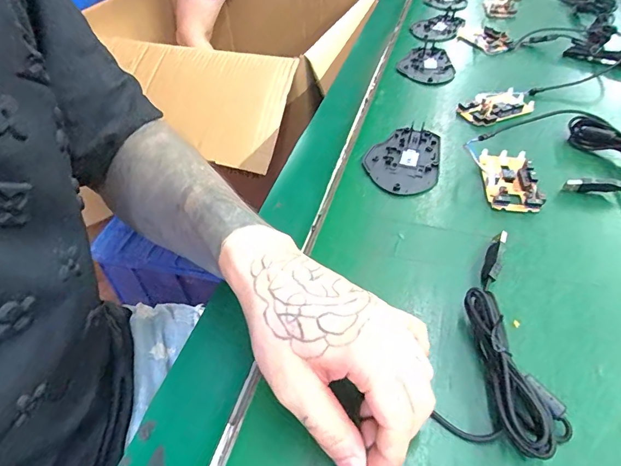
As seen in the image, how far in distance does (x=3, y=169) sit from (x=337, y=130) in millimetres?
350

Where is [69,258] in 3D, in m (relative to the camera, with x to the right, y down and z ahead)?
(-0.148, 0.016, 0.249)

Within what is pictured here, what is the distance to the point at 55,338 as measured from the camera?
24.3cm

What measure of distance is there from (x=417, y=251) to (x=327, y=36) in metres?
0.71

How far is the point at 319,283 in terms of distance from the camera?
0.22 meters

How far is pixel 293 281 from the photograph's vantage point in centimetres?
21.8

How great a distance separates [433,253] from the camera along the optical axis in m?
0.33

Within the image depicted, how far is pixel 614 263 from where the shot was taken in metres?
0.32

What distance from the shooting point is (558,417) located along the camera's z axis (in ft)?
0.77

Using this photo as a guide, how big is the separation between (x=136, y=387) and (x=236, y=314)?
5.49 inches

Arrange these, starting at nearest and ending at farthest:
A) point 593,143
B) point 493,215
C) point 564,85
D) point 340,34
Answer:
point 493,215, point 593,143, point 564,85, point 340,34

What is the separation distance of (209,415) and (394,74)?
48.7 centimetres

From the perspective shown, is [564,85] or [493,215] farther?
[564,85]

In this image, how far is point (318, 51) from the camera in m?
0.91

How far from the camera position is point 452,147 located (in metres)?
0.43

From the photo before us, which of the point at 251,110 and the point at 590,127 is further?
the point at 251,110

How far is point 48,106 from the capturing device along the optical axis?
0.23m

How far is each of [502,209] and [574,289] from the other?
3.46 inches

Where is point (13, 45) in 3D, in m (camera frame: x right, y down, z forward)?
(-0.152, -0.096, 0.208)

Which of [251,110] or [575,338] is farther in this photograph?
[251,110]

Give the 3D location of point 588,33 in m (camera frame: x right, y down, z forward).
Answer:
(0.415, -0.298, 0.608)

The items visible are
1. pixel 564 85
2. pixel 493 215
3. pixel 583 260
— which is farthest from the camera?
pixel 564 85

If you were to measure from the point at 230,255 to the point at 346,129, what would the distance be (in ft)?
0.99
